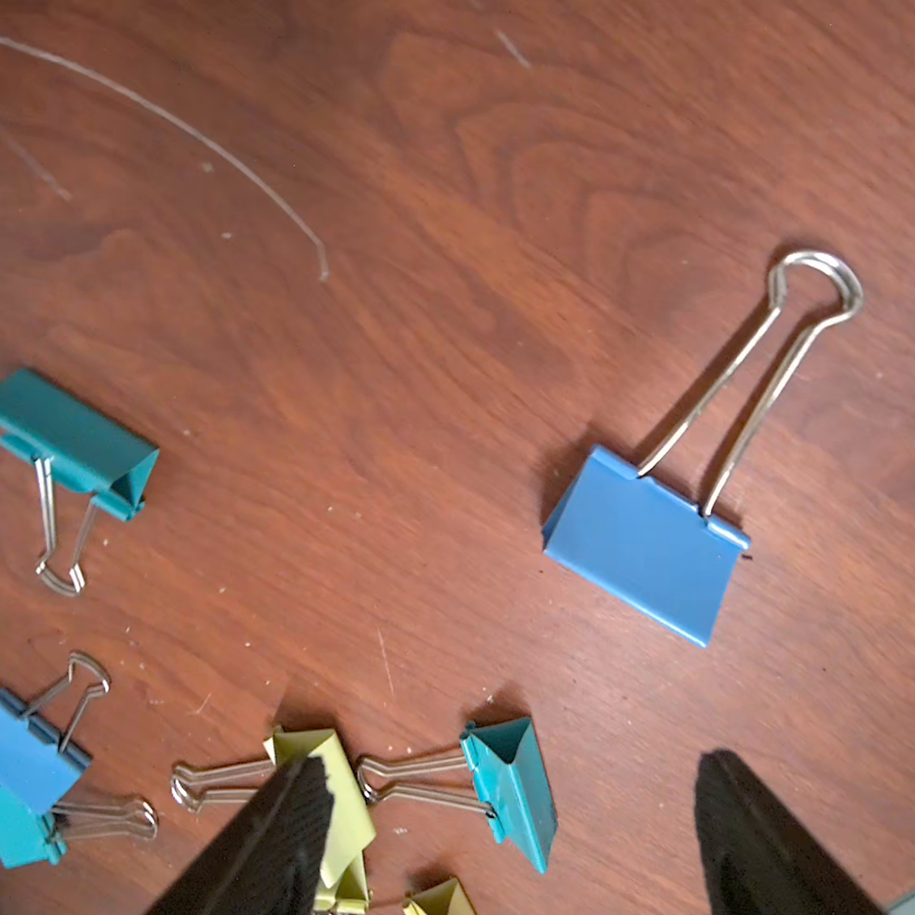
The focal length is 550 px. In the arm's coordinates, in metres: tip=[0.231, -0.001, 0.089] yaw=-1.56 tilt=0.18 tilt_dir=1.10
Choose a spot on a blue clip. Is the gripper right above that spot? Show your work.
Blue clip: at (647, 546)
Where the gripper would land: (564, 546)
Gap right in the picture ≈ 0.024 m
Gap up in the picture ≈ 0.011 m
Picture right, in the arm's axes = (cos(yaw), sin(yaw)) = (cos(-1.56), sin(-1.56)) = (0.011, -1.000)
Picture up, in the arm's axes = (-sin(yaw), cos(yaw)) = (1.000, 0.011)
Move = gap right * picture right + gap up * picture up = 0.024 * (0.011, -1.000) + 0.011 * (1.000, 0.011) = (0.011, -0.024) m
Goal = tip + move = (0.231, -0.001) + (0.011, -0.024) = (0.242, -0.025) m
Length of the move = sqrt(0.011^2 + (-0.024)^2) = 0.026 m
Lined up (within 0.02 m)? 0.026 >= 0.02, so no
